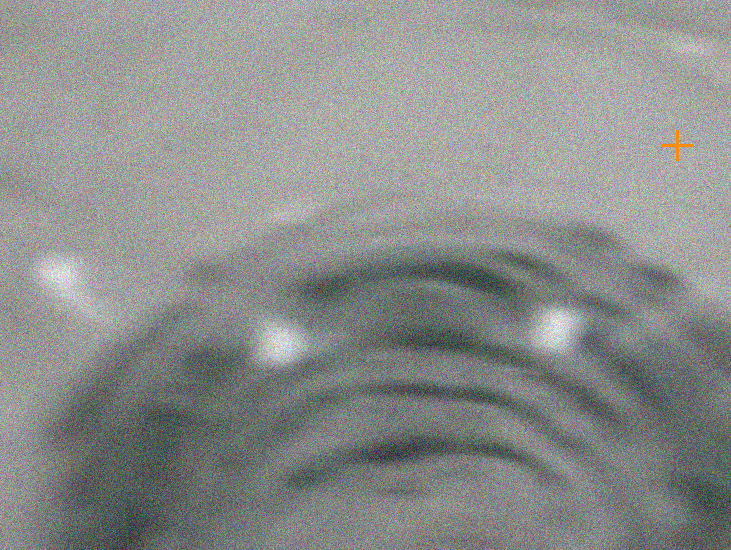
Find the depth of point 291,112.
The depth is 14.9 inches.
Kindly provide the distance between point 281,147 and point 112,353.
Looks like 4.8 inches.
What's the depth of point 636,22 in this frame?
Roughly 16.9 inches.
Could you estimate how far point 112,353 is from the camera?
Around 10.3 inches.
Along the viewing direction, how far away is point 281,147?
About 14.1 inches.
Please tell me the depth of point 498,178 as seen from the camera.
Point 498,178 sits about 13.3 inches away.
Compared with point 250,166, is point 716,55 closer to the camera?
No.
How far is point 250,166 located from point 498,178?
It comes to 3.5 inches.
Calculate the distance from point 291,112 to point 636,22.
Roughly 6.6 inches.
